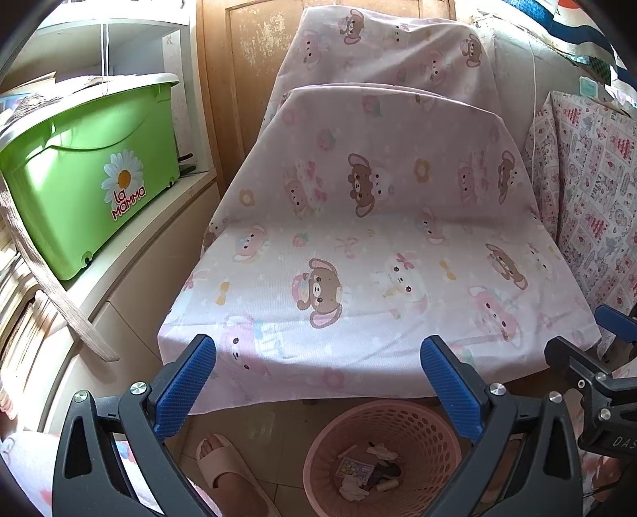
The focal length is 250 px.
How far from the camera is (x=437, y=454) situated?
29.4 centimetres

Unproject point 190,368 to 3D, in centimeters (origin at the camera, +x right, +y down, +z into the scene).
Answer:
(-5.0, 4.1, 8.1)

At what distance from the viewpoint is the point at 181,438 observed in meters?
0.42

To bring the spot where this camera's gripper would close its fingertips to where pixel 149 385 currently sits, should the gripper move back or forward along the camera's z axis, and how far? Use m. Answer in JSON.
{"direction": "back", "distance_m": 0.067}

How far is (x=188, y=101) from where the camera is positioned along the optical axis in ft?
1.38

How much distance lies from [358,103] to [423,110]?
0.290ft

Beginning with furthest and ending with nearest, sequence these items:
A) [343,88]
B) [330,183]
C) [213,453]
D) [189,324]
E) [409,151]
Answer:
[213,453] → [330,183] → [409,151] → [343,88] → [189,324]

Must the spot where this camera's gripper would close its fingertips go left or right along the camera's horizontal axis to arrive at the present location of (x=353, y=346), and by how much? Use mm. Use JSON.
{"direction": "right", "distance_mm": 32}

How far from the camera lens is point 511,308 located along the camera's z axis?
0.21 metres

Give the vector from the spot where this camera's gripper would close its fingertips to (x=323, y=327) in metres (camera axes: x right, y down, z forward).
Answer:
(0.006, 0.022, 0.090)

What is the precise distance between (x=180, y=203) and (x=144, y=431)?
504 mm

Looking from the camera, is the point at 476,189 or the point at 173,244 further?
the point at 173,244

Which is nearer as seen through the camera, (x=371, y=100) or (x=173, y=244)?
(x=371, y=100)

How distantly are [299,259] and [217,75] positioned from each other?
0.66 metres

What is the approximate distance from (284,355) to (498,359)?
0.20 m

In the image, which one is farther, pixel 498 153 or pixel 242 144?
pixel 242 144

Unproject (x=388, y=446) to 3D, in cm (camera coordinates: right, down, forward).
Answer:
(16.3, 41.1, 42.8)

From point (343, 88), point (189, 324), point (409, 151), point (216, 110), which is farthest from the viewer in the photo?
point (216, 110)

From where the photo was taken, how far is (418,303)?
236 mm

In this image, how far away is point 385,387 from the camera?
7.34 inches

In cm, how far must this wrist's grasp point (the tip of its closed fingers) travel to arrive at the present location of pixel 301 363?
7.9

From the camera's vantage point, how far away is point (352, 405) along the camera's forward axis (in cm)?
52.7

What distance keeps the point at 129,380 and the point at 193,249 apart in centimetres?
32.3

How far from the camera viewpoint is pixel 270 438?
0.46 meters

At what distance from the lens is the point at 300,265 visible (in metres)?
0.29

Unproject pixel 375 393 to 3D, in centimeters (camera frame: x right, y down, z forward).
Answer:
(5.2, 11.3, 19.1)

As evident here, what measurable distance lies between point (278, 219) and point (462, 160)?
0.30m
